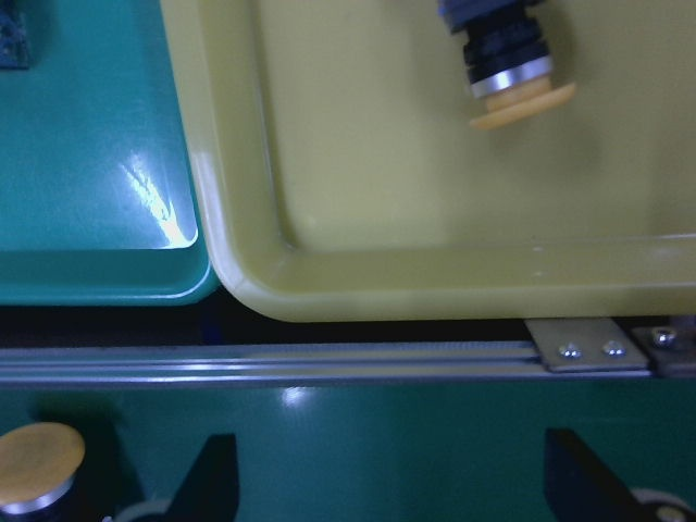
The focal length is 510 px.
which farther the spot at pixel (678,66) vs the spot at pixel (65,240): The spot at pixel (65,240).
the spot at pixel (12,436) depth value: 20.6 cm.
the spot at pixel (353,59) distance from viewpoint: 20.9 cm.
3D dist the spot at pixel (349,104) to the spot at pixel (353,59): 1.8 cm.
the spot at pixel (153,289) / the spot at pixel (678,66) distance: 23.8 cm.
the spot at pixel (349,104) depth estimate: 21.5 cm.
